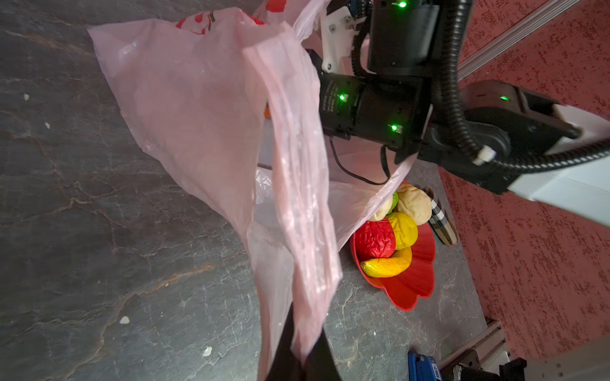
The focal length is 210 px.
I need the actual distance from point (180,302) to point (224,357), not the on-screen one.

71 millimetres

what is distance between point (445,262) and point (294,321)

617 millimetres

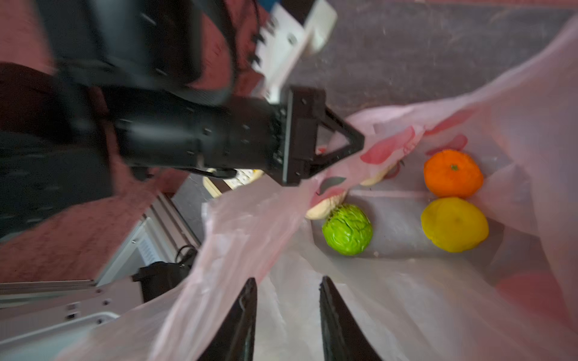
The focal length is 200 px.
I need the actual distance from point (496,257) to point (155,245), not the on-screen one.

648 millimetres

what is distance between point (90,61) and point (446,177)

370 millimetres

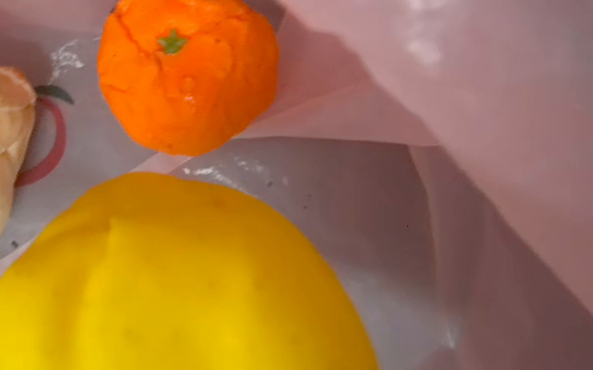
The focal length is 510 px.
I need the actual distance from point (111,136) to point (424,216), not the on-screen one.

128 millimetres

what is distance between point (110,79) and point (124,104)

10 millimetres

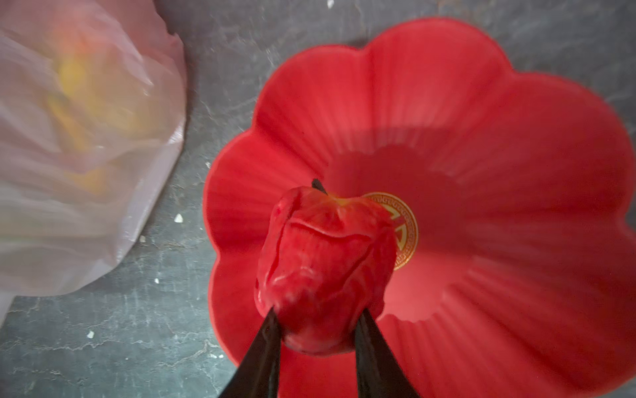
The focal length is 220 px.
I need the actual distance from point (292,282) to point (269,356), not the on-screen one.

22 millimetres

what is distance between point (277,301) and point (349,107)

137 millimetres

